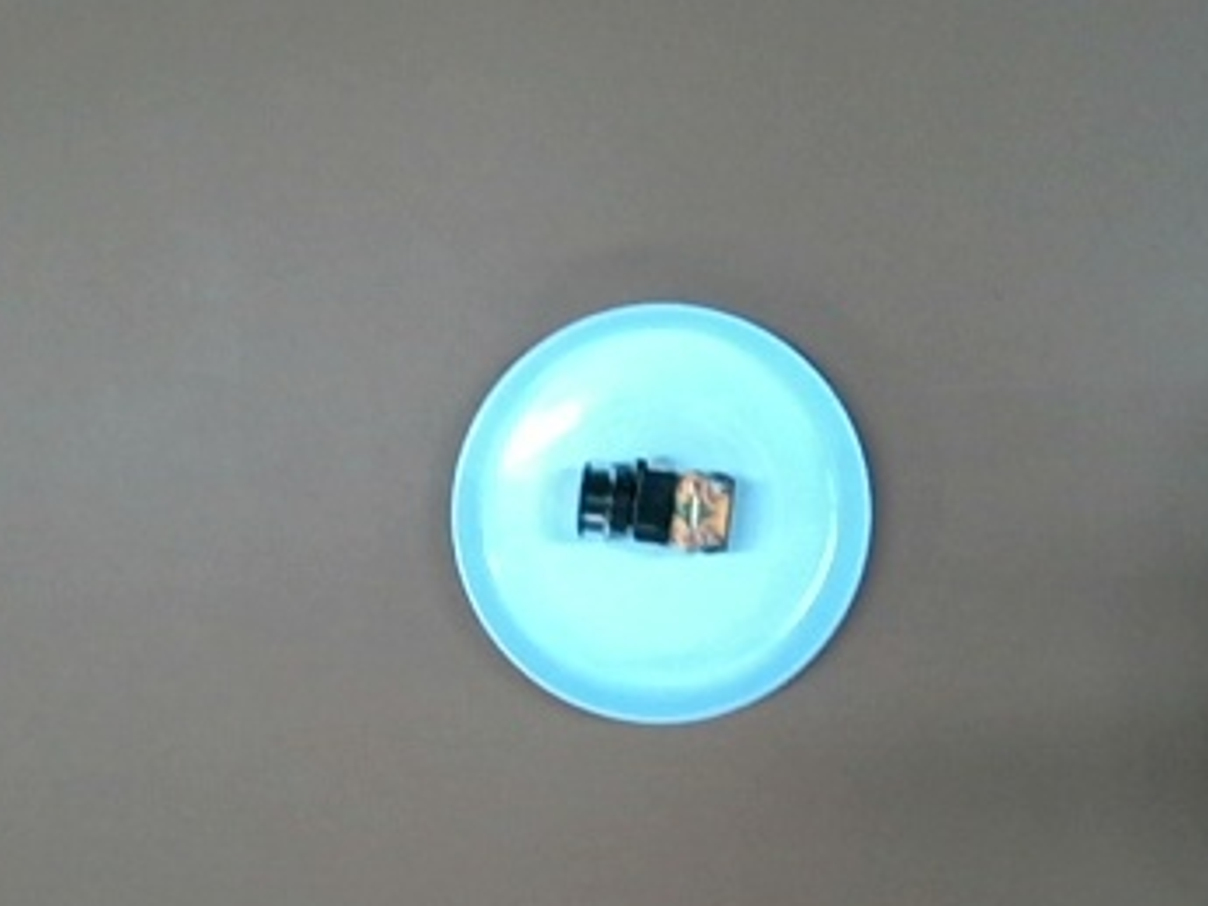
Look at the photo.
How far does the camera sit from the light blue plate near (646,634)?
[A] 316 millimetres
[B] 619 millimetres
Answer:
B
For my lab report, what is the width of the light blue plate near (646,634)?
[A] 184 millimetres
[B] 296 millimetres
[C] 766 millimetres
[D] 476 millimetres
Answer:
A
